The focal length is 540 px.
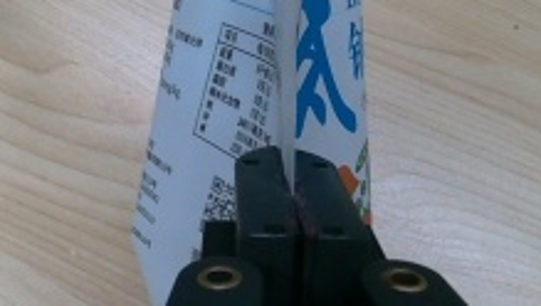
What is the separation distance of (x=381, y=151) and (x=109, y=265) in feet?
0.40

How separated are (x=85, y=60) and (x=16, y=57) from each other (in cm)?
3.2

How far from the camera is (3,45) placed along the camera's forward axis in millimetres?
240

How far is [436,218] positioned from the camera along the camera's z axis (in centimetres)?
22.2

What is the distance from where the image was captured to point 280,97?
11.6 cm

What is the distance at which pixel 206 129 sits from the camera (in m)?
0.14

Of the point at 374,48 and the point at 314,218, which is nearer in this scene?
the point at 314,218

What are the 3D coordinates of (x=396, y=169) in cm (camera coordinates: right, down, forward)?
(5.2, 0.7, 22.9)

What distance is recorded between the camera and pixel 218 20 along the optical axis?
130 millimetres

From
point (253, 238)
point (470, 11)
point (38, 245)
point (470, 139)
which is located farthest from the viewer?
point (470, 11)

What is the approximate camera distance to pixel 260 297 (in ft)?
0.23

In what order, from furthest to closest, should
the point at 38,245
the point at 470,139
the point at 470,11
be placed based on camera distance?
1. the point at 470,11
2. the point at 470,139
3. the point at 38,245

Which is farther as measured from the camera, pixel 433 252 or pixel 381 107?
pixel 381 107

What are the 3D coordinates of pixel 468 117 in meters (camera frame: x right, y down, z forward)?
(0.085, -0.015, 0.240)

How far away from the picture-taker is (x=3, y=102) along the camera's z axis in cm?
22.9

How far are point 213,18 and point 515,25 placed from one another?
18.2 cm

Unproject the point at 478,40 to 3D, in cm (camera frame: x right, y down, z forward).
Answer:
(9.4, -5.1, 25.4)

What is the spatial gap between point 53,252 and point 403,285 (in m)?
0.17

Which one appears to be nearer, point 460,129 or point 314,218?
point 314,218

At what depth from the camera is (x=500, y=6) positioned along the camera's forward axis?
0.860ft

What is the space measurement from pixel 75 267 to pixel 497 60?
205mm

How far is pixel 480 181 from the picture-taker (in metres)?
0.23

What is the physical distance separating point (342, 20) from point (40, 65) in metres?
0.17
